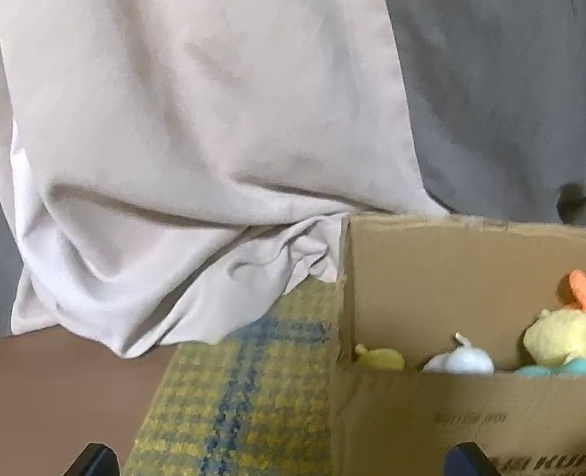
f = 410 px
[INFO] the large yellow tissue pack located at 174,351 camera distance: not in view
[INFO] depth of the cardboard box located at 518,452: 5.9 inches
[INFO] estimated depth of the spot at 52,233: 13.1 inches
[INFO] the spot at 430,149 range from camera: 16.7 inches
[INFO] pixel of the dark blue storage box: no dark blue storage box in this image
